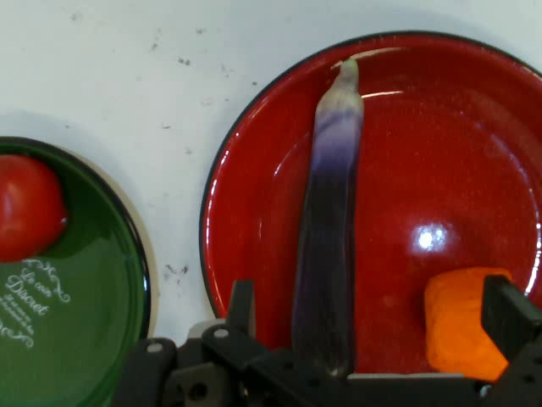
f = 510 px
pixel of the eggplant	<326, 254>
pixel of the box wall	not in frame
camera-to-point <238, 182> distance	34 cm
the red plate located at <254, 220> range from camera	35 cm
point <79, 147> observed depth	38 cm
